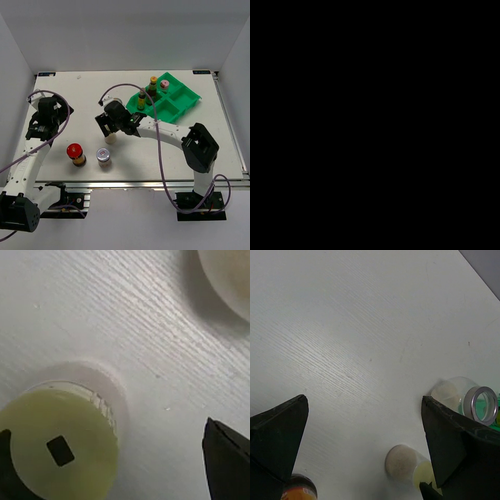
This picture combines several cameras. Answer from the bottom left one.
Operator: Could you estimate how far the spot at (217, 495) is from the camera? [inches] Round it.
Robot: Depth: 5 in.
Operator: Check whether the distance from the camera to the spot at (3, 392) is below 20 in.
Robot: Yes.
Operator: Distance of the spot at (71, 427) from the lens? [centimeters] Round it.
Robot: 15 cm.
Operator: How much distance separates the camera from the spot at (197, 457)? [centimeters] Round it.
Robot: It's about 26 cm away.
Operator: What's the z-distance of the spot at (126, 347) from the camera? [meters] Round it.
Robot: 0.25 m.
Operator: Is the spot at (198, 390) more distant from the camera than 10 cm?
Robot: Yes.
